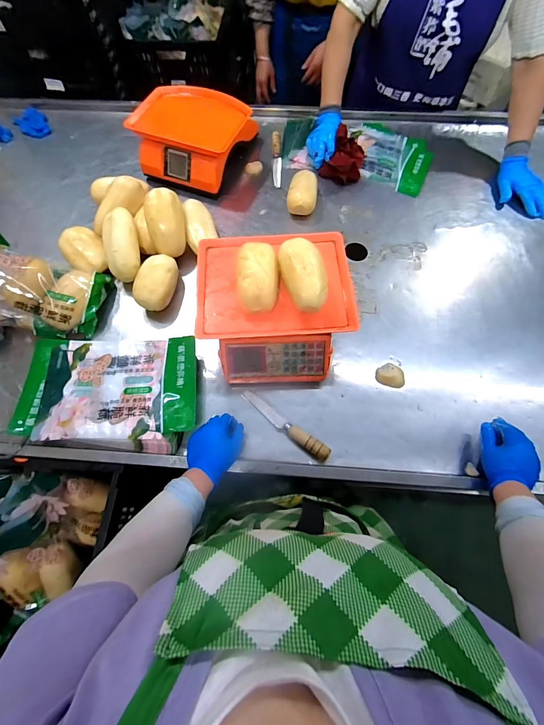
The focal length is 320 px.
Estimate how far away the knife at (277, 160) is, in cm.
95.8
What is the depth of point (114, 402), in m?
0.621
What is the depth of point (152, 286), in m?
0.707
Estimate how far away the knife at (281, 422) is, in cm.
62.3
